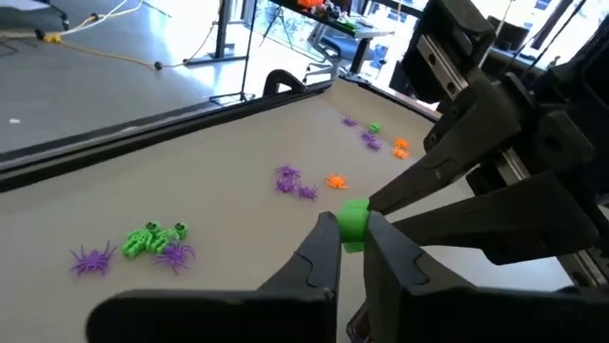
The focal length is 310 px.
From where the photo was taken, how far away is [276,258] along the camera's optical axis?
0.961 feet

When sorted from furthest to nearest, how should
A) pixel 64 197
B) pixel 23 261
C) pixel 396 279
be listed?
pixel 64 197 → pixel 23 261 → pixel 396 279

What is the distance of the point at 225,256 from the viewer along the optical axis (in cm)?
28.0

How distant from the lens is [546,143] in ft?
0.417

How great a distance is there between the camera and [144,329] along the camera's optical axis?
0.118ft

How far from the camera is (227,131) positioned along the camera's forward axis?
437mm

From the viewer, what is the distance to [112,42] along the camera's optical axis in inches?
103.37

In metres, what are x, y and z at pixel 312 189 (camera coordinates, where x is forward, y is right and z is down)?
(0.390, 0.006, 0.018)

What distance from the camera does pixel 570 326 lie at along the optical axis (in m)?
0.034

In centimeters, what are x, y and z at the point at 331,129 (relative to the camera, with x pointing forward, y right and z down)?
(53.3, 4.2, -7.9)

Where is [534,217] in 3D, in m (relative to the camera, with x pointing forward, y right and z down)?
(0.118, 0.088, 0.016)

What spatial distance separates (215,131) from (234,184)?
0.111 m

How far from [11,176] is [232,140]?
0.744 feet

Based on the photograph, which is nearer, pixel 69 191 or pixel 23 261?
pixel 23 261

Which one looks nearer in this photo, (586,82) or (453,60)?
(586,82)

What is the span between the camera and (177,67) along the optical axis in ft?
8.433

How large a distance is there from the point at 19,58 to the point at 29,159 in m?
2.505

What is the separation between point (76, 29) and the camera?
259.3 centimetres

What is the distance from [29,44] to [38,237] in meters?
2.838

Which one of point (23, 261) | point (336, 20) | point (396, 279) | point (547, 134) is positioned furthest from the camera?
point (336, 20)

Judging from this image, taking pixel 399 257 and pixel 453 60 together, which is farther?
pixel 453 60

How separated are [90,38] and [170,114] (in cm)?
131.2

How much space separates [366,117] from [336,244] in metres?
0.554
